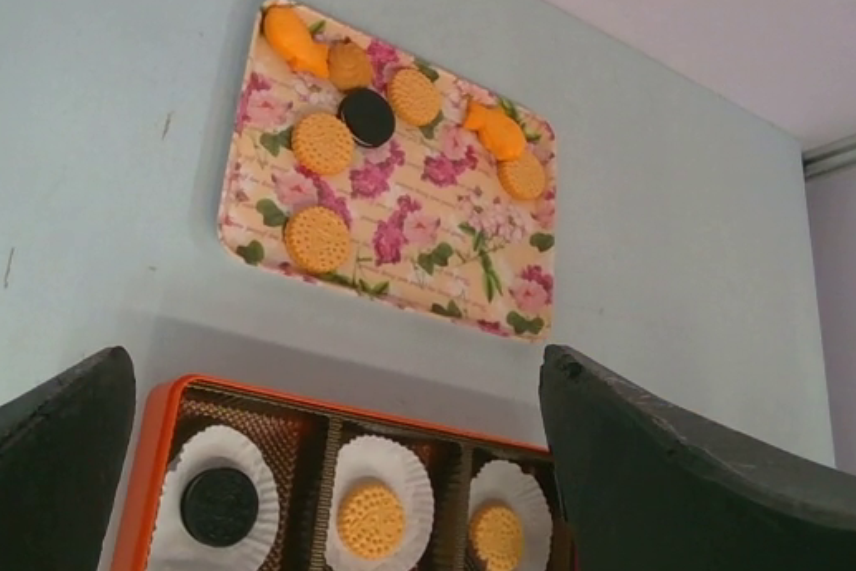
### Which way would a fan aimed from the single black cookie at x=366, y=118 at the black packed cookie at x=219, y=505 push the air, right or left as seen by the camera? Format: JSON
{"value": "left"}

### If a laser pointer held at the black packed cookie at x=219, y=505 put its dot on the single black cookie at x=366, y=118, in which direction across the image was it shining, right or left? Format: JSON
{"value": "right"}

